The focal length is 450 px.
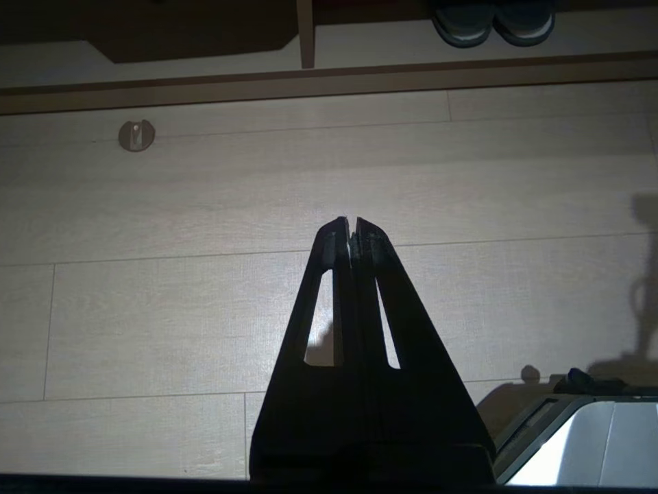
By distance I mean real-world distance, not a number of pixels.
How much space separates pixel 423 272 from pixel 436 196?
0.118 meters

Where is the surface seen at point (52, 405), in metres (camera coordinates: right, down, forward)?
(-0.386, 0.221, 0.601)

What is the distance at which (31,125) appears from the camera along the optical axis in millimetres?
698

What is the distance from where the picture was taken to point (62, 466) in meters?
0.591

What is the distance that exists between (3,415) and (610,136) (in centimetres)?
98.2

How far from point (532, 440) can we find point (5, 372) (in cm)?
67.6

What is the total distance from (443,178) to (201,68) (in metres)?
0.394

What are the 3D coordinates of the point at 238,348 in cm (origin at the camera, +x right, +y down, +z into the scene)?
(-12.8, 14.3, 62.0)

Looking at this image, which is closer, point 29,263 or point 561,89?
point 29,263

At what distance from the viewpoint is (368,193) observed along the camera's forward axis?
67.7cm

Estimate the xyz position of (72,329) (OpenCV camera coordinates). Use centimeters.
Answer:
(-37.0, 11.9, 62.6)

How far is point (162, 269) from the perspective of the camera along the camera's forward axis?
2.120 feet

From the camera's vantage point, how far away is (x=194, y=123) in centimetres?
70.3

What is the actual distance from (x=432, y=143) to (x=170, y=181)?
1.341ft

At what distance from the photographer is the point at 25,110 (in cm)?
68.9

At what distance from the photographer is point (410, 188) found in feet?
2.231

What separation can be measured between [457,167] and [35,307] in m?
0.663

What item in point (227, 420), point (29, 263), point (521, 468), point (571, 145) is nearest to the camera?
point (521, 468)

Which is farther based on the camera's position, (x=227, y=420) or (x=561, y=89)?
(x=561, y=89)

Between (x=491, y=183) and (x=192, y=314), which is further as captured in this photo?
(x=491, y=183)

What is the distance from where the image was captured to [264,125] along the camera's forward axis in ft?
2.305

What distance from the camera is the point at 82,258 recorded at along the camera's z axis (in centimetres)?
65.0

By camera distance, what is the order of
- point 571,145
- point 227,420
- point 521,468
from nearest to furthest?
1. point 521,468
2. point 227,420
3. point 571,145
